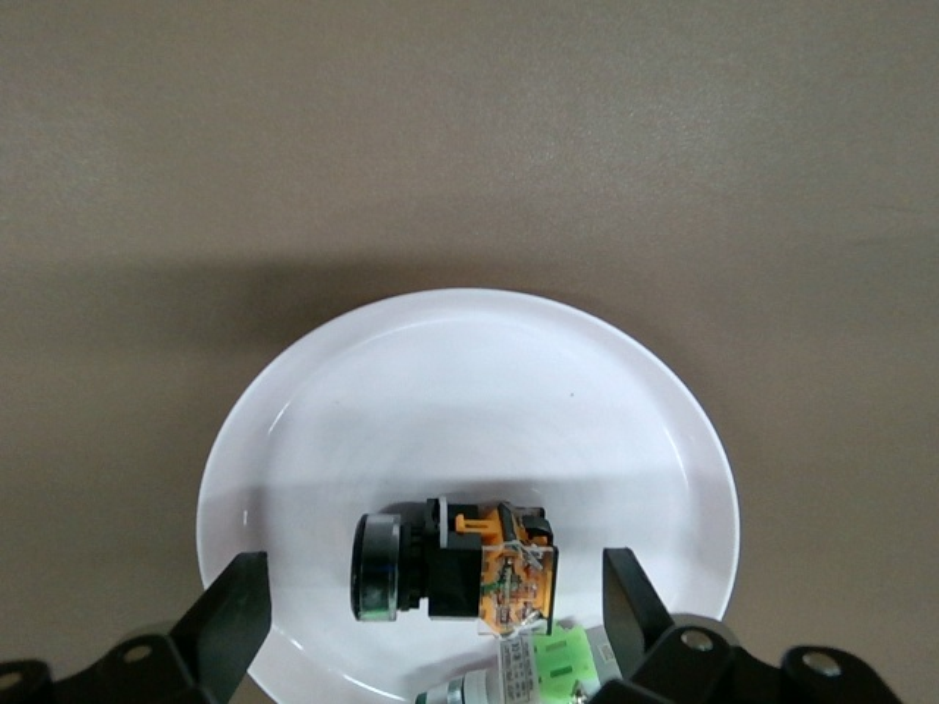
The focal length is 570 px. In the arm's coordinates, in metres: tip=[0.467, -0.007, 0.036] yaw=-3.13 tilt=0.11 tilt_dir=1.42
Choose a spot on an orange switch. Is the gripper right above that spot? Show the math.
Orange switch: pixel (457, 563)
Going straight down, the gripper lands at: (439, 525)
Gap right in the image ≈ 0.006 m
Gap up in the image ≈ -0.010 m
Image right, in the arm's axes = (cos(yaw), sin(yaw)) = (cos(-3.13), sin(-3.13)) = (-1.000, -0.012)
Image up, in the arm's axes = (-sin(yaw), cos(yaw)) = (0.012, -1.000)
Move = gap right × image right + gap up × image up = 0.006 × (-1.000, -0.012) + (-0.010) × (0.012, -1.000) = (-0.006, 0.010) m
Goal = tip + move = (0.467, -0.007) + (-0.006, 0.010) = (0.461, 0.003) m
Length of the move = √((-0.006)² + 0.010²) = 0.012 m
Lined up (within 0.02 m)? 0.012 < 0.02, so yes
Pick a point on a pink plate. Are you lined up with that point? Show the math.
Pink plate: pixel (442, 382)
Going straight down, the gripper lands at: (439, 525)
Gap right in the image ≈ 0.000 m
Gap up in the image ≈ 0.042 m
Image right, in the arm's axes = (cos(yaw), sin(yaw)) = (cos(-3.13), sin(-3.13)) = (-1.000, -0.012)
Image up, in the arm's axes = (-sin(yaw), cos(yaw)) = (0.012, -1.000)
Move = gap right × image right + gap up × image up = 0.000 × (-1.000, -0.012) + 0.042 × (0.012, -1.000) = (0.001, -0.042) m
Goal = tip + move = (0.467, -0.007) + (0.001, -0.042) = (0.468, -0.049) m
Length of the move = √(0.001² + (-0.042)²) = 0.042 m
Lined up (within 0.02 m)? 0.042 ≥ 0.02, so no
